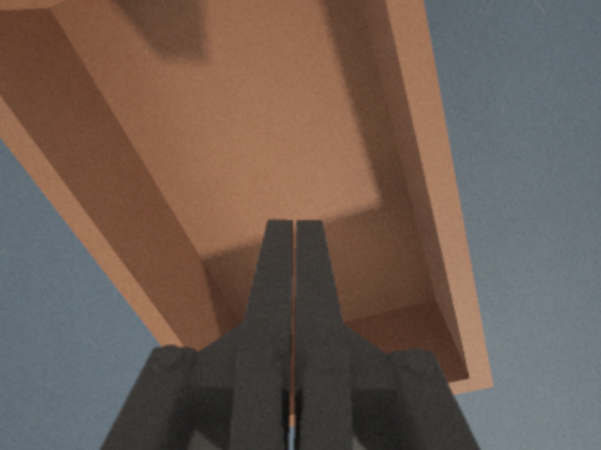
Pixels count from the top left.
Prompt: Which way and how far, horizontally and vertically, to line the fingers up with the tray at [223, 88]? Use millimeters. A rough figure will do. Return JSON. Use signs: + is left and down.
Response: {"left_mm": 25, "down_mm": -37}

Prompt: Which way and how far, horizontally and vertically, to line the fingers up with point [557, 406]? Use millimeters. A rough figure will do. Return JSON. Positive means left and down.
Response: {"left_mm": -151, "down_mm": 142}

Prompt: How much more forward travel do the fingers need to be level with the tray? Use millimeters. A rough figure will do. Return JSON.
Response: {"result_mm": 45}

